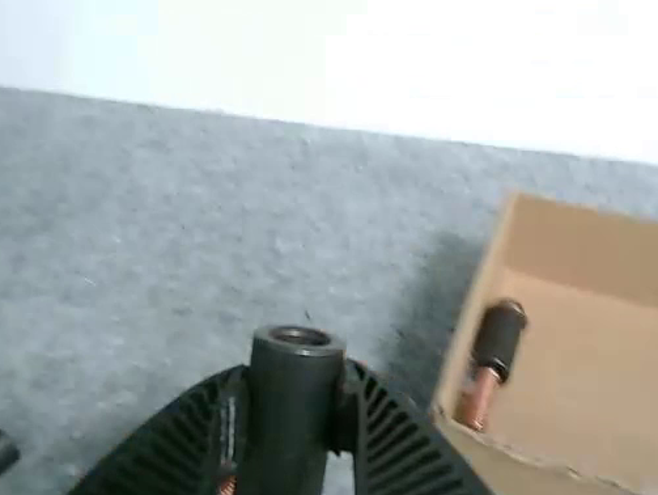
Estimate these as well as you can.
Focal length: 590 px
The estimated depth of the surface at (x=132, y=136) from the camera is 44.3cm.
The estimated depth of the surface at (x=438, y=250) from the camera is 34.4cm.
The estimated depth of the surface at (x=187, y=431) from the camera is 9.7cm.
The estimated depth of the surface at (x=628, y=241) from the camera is 29.1cm.
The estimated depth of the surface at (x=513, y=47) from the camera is 41.0cm.
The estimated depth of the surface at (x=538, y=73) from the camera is 41.7cm.
